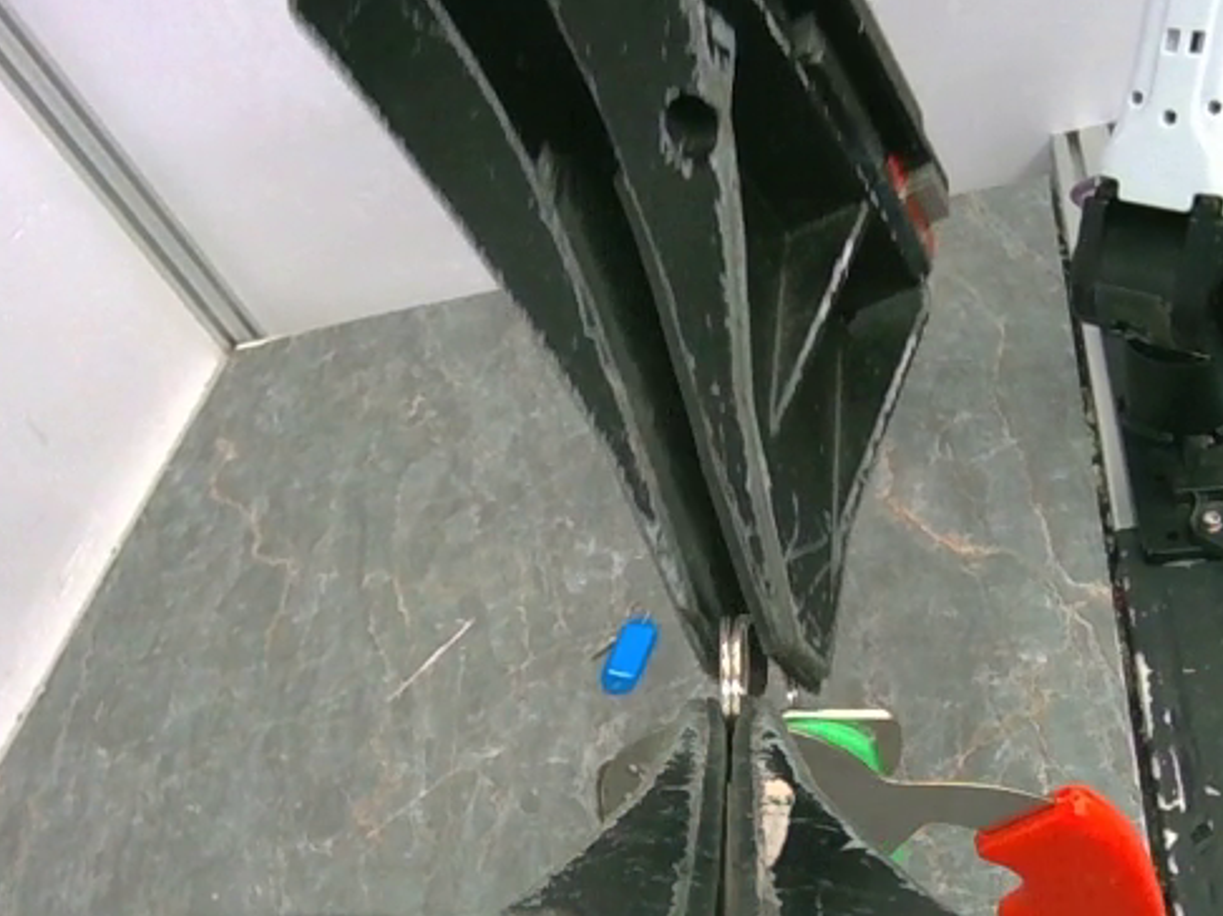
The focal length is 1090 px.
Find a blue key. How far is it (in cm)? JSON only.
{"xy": [627, 653], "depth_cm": 60.2}
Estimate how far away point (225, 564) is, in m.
0.764
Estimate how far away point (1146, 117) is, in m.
0.459
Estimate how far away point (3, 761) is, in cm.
70.5
